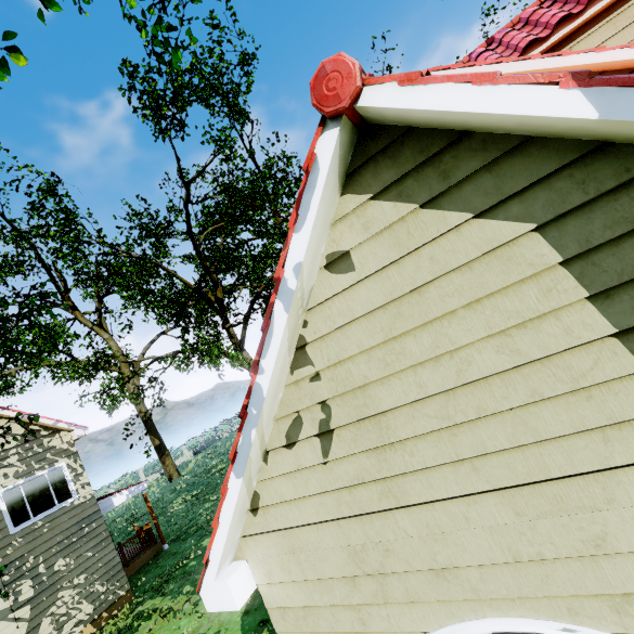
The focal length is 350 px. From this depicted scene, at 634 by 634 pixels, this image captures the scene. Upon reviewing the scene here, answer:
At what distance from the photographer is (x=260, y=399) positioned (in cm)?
289

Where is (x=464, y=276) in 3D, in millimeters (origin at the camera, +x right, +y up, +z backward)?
(994, 270, -2379)

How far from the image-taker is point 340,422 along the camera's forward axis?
114 inches

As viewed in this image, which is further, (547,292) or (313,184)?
(313,184)

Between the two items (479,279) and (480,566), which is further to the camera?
(480,566)

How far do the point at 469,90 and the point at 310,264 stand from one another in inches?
56.5

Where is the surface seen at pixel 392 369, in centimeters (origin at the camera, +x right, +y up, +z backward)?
(58, -40, -266)

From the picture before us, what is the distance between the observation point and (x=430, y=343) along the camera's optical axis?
2518 mm

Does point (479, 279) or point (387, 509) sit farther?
point (387, 509)

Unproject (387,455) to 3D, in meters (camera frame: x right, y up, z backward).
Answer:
(0.56, -1.11, -2.76)

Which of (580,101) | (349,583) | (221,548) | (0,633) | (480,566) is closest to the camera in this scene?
(580,101)

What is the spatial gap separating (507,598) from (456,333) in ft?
6.35

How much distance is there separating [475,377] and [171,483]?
34311 mm

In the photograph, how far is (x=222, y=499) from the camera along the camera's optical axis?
10.6ft

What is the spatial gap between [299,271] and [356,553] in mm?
2466

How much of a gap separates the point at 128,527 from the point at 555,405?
1142 inches

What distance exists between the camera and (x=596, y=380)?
6.93 feet

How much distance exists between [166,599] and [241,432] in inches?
477

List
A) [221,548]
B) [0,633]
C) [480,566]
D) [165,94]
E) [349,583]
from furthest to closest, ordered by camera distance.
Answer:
[165,94]
[0,633]
[221,548]
[349,583]
[480,566]

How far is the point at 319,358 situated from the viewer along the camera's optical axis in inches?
116

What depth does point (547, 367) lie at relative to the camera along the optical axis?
87.5 inches

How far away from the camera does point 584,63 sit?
5622 millimetres

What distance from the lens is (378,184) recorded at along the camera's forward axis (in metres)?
2.56
